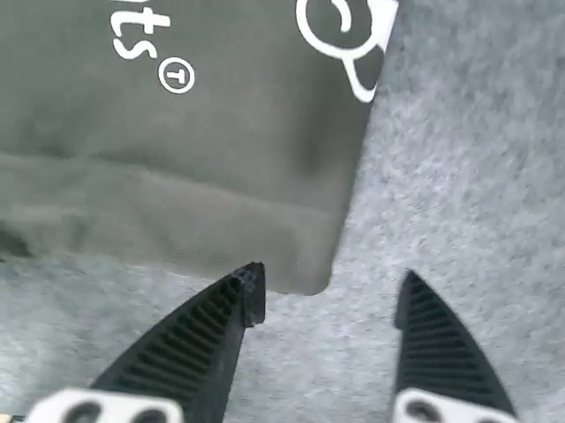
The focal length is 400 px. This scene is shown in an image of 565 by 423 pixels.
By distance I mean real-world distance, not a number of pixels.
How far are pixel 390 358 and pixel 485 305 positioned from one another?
6.0cm

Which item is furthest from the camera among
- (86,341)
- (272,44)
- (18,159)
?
(86,341)

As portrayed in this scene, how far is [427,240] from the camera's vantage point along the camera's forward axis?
0.629 feet

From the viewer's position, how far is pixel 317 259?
0.196 metres

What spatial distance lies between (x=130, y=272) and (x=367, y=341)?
13.2 cm

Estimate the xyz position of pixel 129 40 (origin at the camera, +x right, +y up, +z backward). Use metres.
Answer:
(-0.061, 0.064, -0.150)

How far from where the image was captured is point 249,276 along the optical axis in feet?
0.416

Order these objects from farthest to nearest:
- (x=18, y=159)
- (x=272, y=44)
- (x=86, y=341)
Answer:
(x=86, y=341) > (x=18, y=159) > (x=272, y=44)

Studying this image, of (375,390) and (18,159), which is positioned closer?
(18,159)

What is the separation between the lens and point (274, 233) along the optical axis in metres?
0.190

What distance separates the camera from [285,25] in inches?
5.81

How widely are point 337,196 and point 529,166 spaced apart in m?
0.084

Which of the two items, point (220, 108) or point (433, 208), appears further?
point (433, 208)

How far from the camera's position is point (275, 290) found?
0.205 m

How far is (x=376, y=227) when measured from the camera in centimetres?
18.8

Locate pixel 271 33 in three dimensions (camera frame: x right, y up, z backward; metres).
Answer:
(-0.007, 0.067, -0.149)

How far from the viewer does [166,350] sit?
0.091 metres

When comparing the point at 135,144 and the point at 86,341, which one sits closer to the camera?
the point at 135,144

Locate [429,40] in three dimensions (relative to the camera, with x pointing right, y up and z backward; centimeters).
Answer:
(5.2, 6.5, -15.0)

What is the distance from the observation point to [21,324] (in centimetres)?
21.7

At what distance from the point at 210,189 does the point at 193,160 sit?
1.5cm

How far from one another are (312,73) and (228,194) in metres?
0.064

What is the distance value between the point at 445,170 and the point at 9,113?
185 mm
